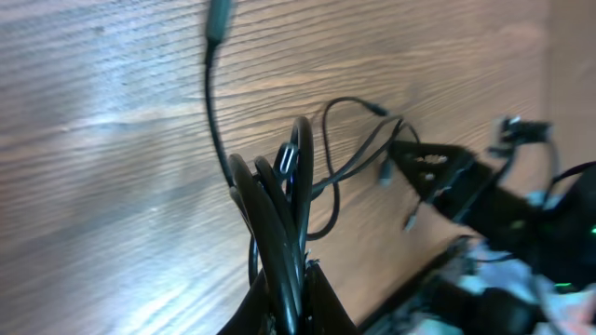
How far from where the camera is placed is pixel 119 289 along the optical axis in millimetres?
252

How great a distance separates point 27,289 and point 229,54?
0.24 metres

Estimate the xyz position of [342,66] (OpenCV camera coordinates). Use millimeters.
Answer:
(51, -119, 355)

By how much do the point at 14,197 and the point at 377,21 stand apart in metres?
0.40

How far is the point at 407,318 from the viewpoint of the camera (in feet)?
1.55

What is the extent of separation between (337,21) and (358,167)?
179 millimetres

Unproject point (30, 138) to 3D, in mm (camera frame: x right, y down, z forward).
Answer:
(-184, -20, 204)

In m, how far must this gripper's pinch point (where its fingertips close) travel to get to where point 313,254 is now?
0.29

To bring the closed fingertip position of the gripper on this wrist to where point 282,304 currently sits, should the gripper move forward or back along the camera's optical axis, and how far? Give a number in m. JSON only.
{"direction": "back", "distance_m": 0.027}

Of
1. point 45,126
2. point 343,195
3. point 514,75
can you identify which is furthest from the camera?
point 514,75

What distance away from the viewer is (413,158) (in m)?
0.33

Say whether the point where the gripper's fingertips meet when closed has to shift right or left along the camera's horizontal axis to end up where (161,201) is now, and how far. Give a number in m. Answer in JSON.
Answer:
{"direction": "left", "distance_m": 0.118}

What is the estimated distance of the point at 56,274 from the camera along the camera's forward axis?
224 mm

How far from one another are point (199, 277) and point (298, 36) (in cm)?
26.2

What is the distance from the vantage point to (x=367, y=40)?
1.223 feet

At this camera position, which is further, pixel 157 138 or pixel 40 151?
pixel 157 138

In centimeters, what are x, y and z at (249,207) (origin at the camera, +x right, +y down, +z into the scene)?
(-1.3, 1.0, 7.9)

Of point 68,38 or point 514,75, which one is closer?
point 68,38

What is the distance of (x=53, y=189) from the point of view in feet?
0.71

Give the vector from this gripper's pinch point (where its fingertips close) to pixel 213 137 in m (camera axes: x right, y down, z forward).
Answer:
(-0.078, -0.062, 0.183)

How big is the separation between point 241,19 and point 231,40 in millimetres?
23

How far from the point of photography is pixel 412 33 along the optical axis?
1.382 ft

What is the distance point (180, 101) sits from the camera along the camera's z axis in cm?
25.7

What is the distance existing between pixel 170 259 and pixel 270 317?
0.799 feet

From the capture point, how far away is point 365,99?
1.267ft

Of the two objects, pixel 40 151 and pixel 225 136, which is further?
pixel 225 136

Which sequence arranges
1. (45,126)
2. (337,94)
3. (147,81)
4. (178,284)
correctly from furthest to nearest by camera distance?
(337,94) > (178,284) > (147,81) > (45,126)
